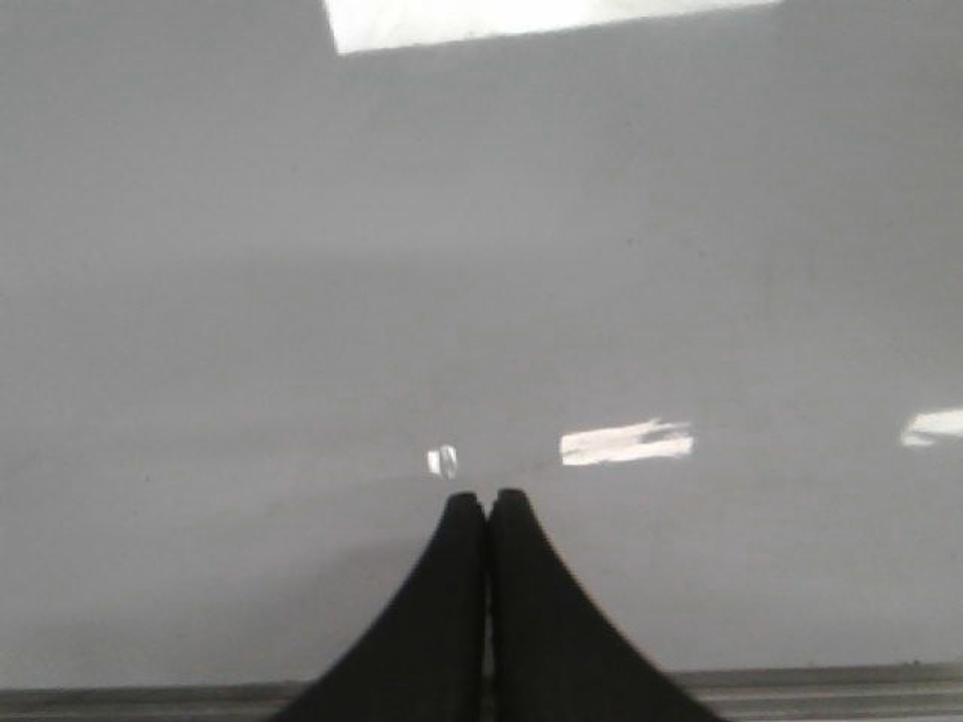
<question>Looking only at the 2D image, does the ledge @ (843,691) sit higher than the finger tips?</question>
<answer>No.</answer>
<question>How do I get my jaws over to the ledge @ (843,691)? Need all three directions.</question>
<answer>You'd move 7.6 centimetres to the right, 5.4 centimetres down and 2.3 centimetres forward.</answer>
